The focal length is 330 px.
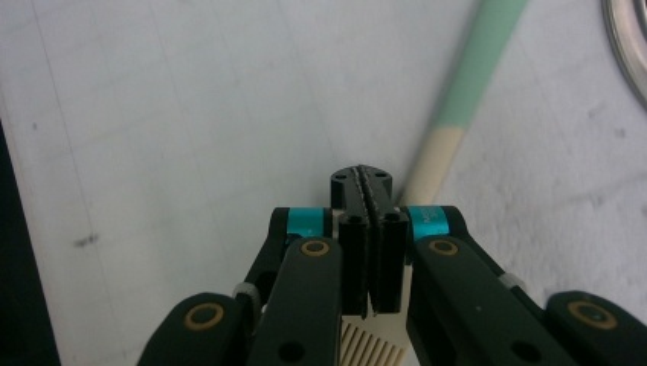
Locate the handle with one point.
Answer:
(476, 69)

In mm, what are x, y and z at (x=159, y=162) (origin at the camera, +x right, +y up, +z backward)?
(-61, 7, -123)

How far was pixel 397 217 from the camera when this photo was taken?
73 mm

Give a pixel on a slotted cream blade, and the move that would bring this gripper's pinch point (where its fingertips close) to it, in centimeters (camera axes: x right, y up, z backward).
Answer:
(373,346), offset (0.5, -3.9, 2.1)

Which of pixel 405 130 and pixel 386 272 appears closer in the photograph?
pixel 386 272

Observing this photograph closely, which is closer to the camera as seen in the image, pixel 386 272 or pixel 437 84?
pixel 386 272

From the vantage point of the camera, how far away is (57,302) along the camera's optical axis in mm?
124

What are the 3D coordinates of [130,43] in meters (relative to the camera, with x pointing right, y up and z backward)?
(-0.075, 0.054, -0.129)

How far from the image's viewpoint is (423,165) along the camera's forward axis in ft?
0.36

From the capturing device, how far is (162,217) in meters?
0.12

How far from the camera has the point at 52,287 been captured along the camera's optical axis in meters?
0.12

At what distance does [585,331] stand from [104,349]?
144 mm

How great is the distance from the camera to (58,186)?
0.419 feet

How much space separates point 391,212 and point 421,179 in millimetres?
40

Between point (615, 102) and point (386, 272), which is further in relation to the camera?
point (615, 102)

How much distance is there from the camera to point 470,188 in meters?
0.11

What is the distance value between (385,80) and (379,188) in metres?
0.05

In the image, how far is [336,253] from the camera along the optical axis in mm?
66

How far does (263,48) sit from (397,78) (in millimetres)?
50
